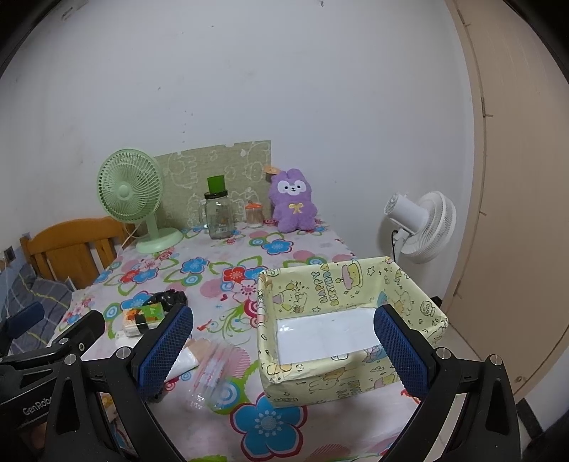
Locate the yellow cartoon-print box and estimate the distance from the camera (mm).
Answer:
(350, 323), 304 mm

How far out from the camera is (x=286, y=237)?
0.631m

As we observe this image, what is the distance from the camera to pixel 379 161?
75.8 cm

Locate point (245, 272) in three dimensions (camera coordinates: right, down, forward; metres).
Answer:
(-0.081, 0.063, 0.472)

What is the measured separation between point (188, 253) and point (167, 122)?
1.533ft

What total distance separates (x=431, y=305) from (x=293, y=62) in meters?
0.797

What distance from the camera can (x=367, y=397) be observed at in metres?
0.197

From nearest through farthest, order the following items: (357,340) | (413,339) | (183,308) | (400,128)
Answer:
1. (413,339)
2. (183,308)
3. (357,340)
4. (400,128)

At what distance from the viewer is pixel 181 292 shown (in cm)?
37.4

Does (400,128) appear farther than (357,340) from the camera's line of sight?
Yes

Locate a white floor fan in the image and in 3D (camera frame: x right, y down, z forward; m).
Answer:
(423, 227), at (0.500, -0.056, 0.662)

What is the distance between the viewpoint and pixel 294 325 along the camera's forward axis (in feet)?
1.011

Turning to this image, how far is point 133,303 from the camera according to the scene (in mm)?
370

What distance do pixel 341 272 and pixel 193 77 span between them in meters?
0.760

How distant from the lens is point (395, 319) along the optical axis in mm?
88

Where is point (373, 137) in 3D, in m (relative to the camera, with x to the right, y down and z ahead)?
(0.348, -0.406, 0.715)

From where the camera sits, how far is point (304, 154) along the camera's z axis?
718 mm

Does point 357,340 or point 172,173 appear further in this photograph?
point 172,173

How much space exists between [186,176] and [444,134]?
3.703 feet
